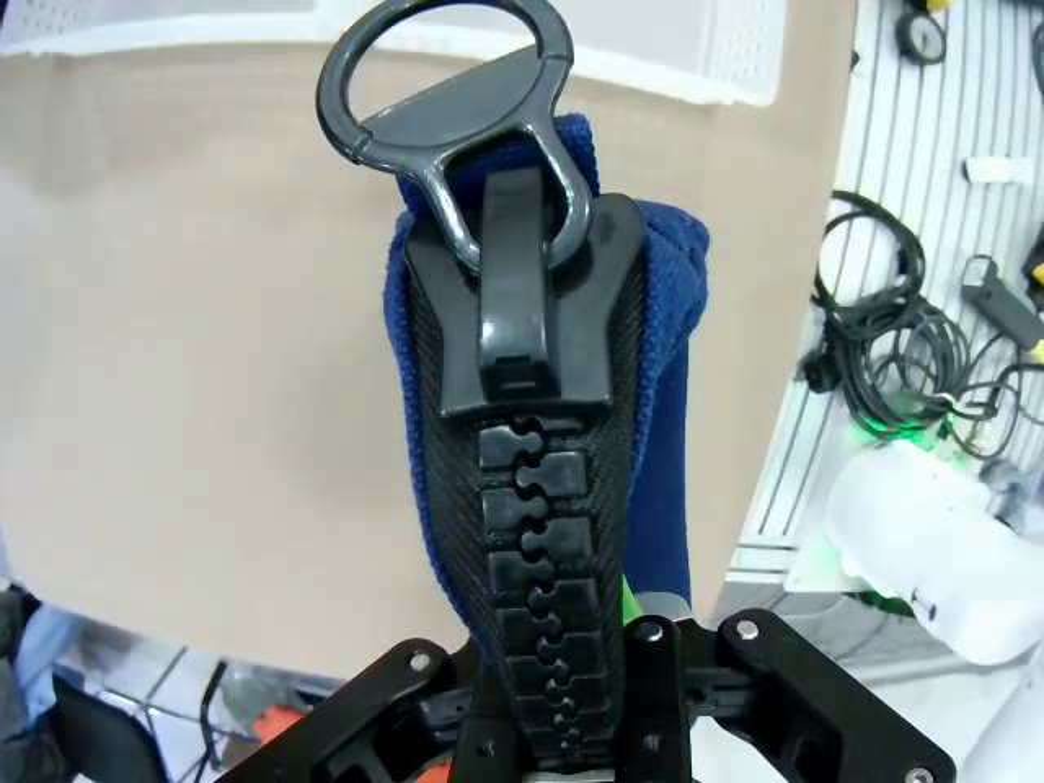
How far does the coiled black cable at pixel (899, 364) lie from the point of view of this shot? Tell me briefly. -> 493 mm, roughly.
